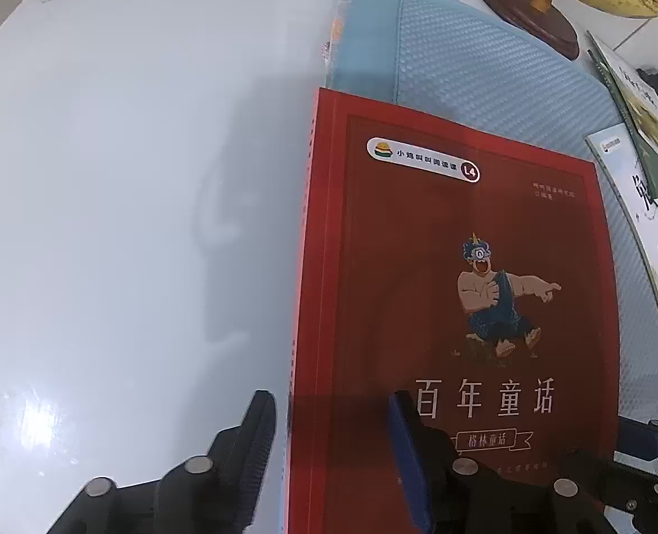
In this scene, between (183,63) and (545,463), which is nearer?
(545,463)

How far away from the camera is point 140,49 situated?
0.178 m

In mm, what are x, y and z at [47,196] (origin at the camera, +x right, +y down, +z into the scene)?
(-160, -47, 147)

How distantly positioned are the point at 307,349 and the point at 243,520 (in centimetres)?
6.3

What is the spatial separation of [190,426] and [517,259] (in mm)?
163

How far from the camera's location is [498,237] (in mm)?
142

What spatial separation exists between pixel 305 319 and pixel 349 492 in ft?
0.218

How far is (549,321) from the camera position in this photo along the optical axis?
0.440 feet

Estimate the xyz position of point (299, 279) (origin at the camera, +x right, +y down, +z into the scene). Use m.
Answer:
(-0.010, 0.004, 0.123)

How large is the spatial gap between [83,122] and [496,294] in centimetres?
24.5

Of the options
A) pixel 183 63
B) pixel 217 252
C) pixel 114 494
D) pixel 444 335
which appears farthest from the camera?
pixel 183 63

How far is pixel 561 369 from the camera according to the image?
0.422 ft

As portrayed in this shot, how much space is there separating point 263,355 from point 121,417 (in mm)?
74

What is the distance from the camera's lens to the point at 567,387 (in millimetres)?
126

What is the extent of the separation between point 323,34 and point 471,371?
0.219m

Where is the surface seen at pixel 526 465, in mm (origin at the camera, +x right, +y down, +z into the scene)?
(89, 85, 116)

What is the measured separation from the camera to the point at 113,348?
5.24 inches

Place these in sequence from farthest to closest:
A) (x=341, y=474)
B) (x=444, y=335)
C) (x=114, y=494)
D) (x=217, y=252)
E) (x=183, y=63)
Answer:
1. (x=183, y=63)
2. (x=217, y=252)
3. (x=444, y=335)
4. (x=341, y=474)
5. (x=114, y=494)

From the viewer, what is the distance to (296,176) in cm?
16.4

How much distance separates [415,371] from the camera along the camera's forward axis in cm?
12.3

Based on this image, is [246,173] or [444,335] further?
[246,173]

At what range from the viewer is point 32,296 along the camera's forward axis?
13.3 centimetres

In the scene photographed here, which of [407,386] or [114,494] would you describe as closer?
[114,494]
